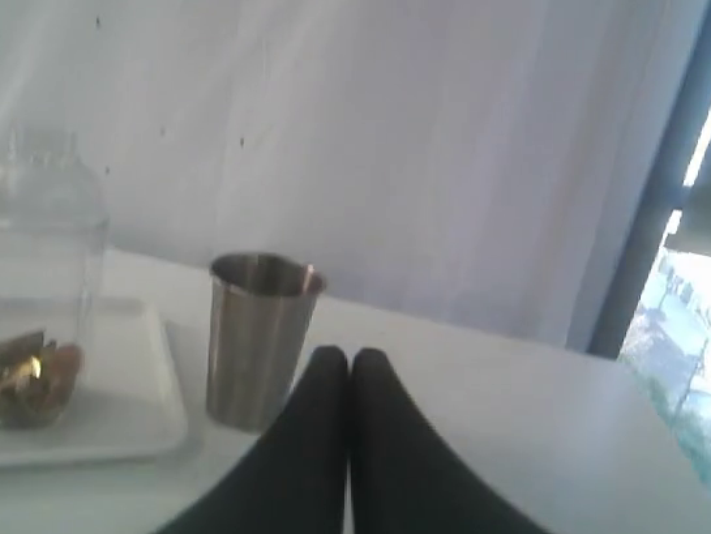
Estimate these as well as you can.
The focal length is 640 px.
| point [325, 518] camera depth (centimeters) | 6.8 |
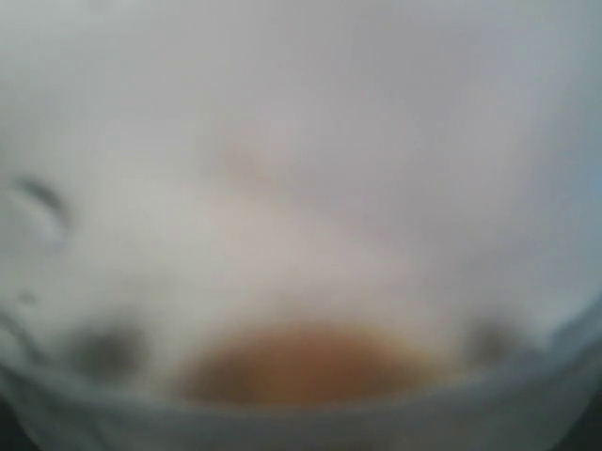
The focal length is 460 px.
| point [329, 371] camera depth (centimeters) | 7.9 |
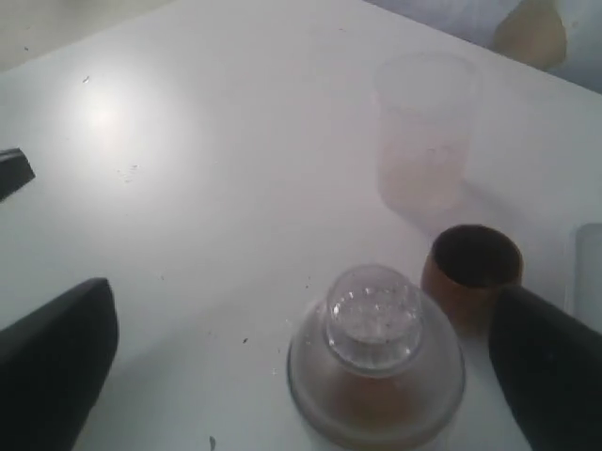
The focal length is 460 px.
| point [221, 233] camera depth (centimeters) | 50.9 |
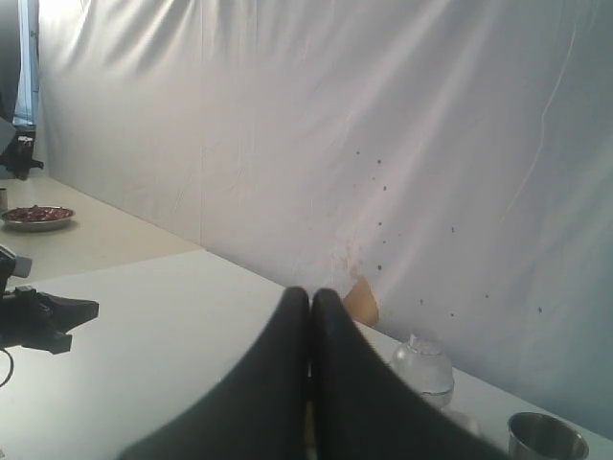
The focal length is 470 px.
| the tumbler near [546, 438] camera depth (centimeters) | 59.9 |
